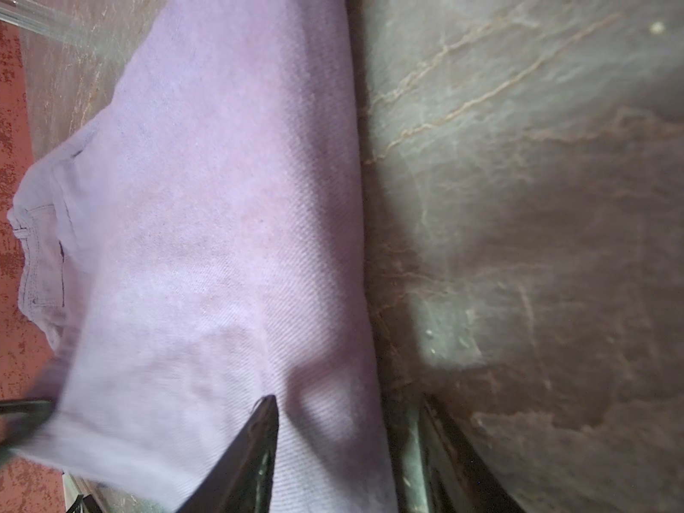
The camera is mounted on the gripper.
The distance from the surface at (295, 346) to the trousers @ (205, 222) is 0.062m.
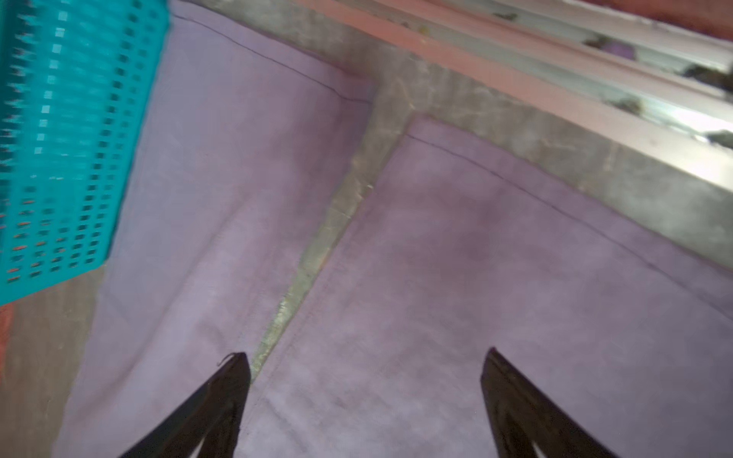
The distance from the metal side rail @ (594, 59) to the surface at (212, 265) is 0.302m.
